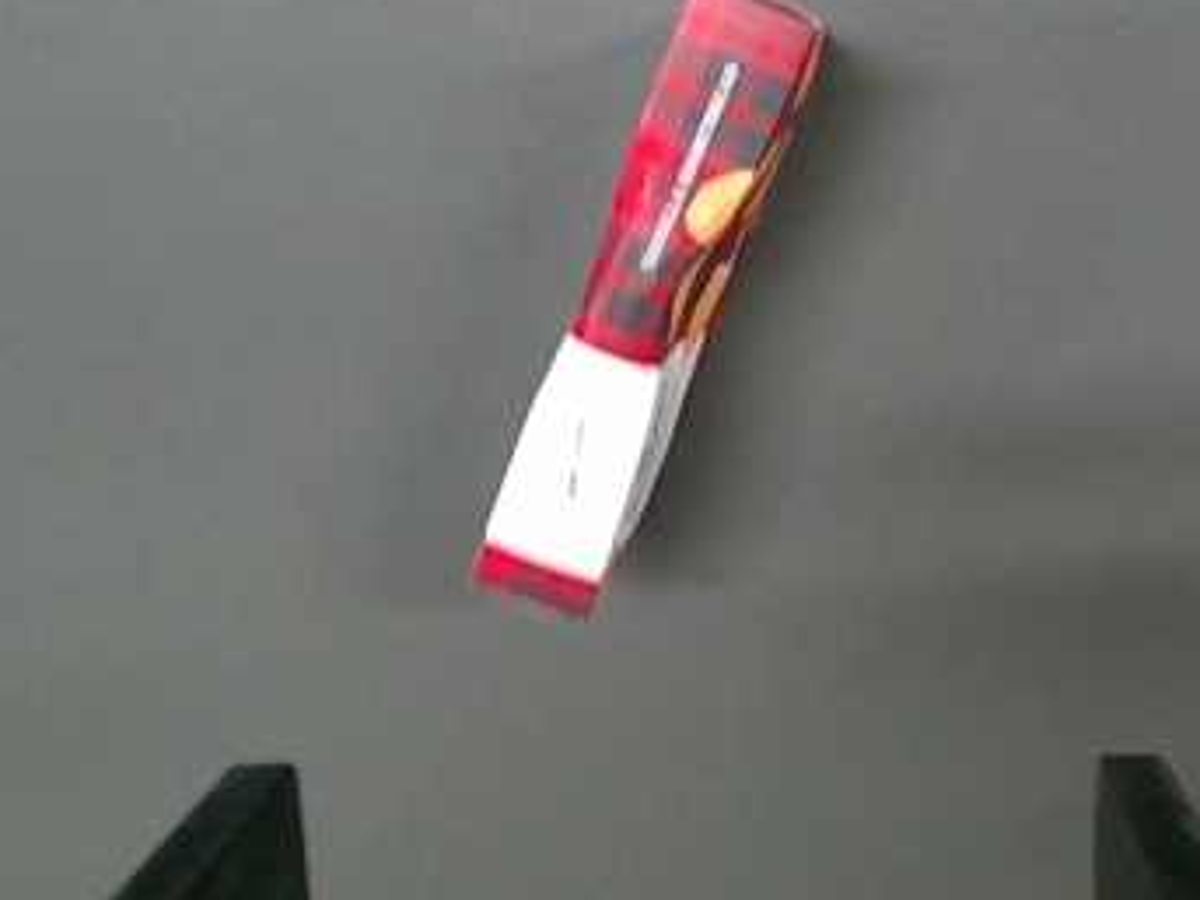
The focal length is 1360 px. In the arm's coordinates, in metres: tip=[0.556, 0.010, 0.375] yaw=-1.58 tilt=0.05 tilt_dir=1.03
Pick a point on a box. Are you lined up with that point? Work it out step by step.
Box: pixel (648, 292)
Where the gripper would land: (793, 334)
Gap right in the image: about -0.039 m
Gap up in the image: about 0.029 m
Image right, in the arm's axes = (cos(yaw), sin(yaw)) = (cos(-1.58), sin(-1.58)) = (-0.009, -1.000)
Image up, in the arm's axes = (-sin(yaw), cos(yaw)) = (1.000, -0.009)
Move = gap right * image right + gap up * image up = -0.039 * (-0.009, -1.000) + 0.029 * (1.000, -0.009) = (0.029, 0.039) m
Target = tip + move = (0.556, 0.010) + (0.029, 0.039) = (0.585, 0.049) m
Length of the move = sqrt(0.029^2 + 0.039^2) = 0.049 m
Lined up (within 0.02 m)? 0.049 >= 0.02, so no
